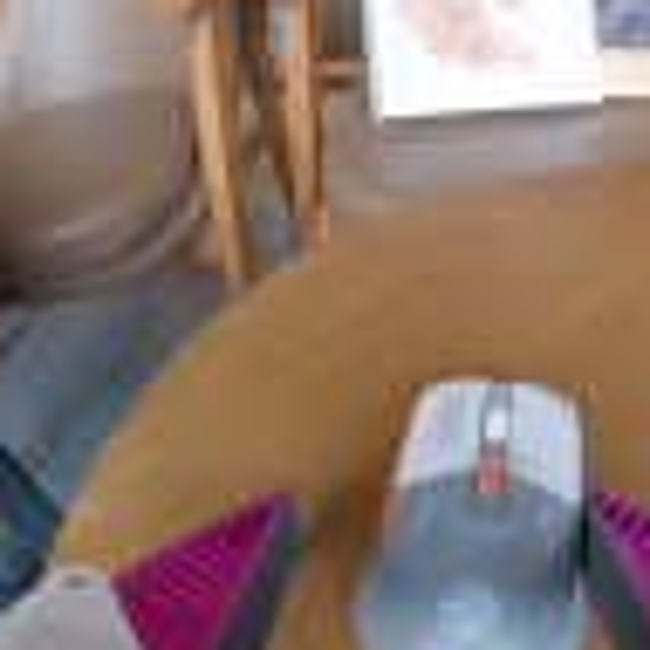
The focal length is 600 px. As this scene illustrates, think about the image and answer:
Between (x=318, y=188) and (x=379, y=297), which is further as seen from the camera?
(x=318, y=188)

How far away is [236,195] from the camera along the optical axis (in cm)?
73.0

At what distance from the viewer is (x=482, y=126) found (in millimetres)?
608

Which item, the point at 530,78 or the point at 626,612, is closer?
the point at 626,612

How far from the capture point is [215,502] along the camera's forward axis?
223mm

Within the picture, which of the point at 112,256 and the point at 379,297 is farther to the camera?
the point at 112,256

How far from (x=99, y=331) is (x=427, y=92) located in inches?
31.63

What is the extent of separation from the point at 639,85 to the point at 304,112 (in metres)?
0.43

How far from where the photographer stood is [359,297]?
0.975 feet

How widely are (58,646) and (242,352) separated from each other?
0.656ft

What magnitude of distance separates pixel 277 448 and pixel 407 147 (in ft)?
1.42

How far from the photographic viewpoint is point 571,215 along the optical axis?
1.079 ft

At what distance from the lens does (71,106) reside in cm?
85.9

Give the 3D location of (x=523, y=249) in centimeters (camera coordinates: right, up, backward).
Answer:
(10.7, 4.0, -31.0)

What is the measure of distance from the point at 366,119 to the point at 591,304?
443mm

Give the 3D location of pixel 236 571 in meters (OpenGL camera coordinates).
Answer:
(-0.021, -0.053, -0.122)

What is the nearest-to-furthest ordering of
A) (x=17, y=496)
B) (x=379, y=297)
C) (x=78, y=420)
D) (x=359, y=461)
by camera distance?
(x=359, y=461) → (x=379, y=297) → (x=17, y=496) → (x=78, y=420)

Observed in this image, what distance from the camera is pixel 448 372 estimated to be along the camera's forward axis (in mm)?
254

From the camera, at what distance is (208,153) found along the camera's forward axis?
0.68m

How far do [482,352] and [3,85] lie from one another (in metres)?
1.01

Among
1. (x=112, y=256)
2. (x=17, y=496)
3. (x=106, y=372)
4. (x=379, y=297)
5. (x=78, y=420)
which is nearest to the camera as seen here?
(x=379, y=297)

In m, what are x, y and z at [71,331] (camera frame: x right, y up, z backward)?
(-0.517, -0.023, -1.137)

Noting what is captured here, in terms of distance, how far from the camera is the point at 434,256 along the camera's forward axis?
31.4cm
